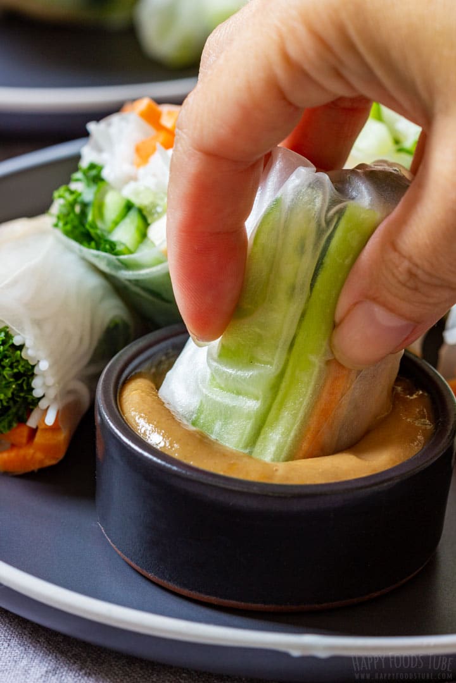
> Length of the creamy dipping sauce? (Unit: centimeters) No need to be exact.
6cm
> Estimate the camera's range to the creamy dipping sauce. (Unit: centimeters) No need to be exact.
27cm
